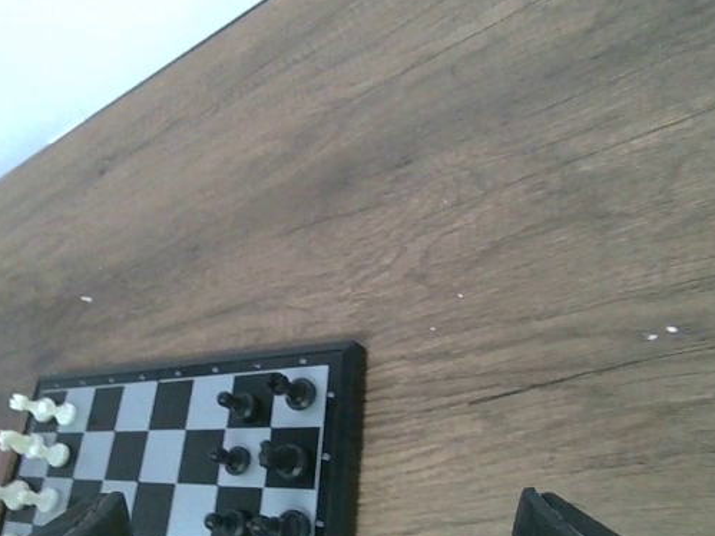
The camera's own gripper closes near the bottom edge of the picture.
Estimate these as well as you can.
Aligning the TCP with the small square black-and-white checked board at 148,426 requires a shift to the left.
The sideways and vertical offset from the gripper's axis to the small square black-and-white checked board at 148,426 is 10.9 centimetres left and 13.5 centimetres down.
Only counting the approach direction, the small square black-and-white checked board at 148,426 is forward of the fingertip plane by 22.0 centimetres.
